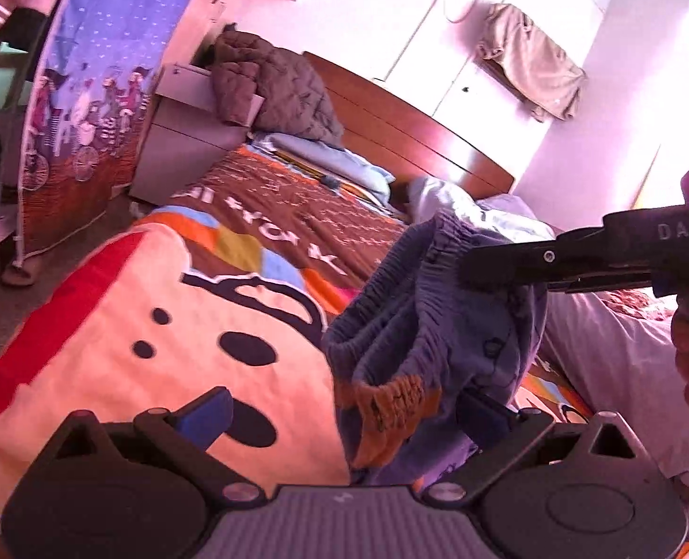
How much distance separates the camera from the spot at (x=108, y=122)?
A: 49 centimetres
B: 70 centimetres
B

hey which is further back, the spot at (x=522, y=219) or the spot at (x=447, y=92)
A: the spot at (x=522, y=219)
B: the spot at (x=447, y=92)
B

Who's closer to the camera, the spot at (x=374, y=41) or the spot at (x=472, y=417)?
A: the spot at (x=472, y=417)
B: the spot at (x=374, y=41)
A

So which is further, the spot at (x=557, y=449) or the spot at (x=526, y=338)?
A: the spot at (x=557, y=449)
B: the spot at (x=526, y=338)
B

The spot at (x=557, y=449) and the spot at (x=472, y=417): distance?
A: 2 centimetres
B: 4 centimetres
B

